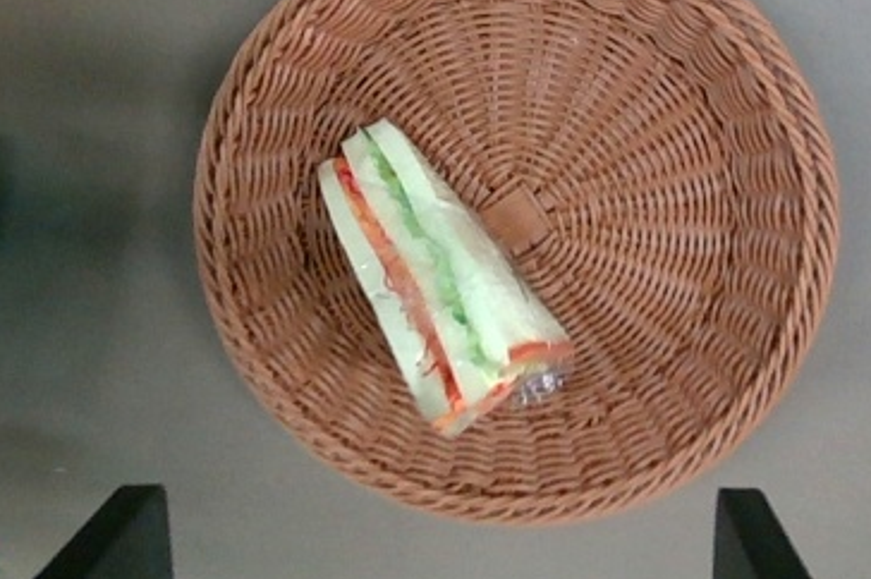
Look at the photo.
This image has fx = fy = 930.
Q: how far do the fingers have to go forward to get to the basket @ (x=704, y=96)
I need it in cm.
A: about 29.8 cm
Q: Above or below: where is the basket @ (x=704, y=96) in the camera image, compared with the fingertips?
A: above
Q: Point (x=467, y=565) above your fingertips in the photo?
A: no
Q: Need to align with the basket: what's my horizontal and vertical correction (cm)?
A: right 10.4 cm, up 5.6 cm
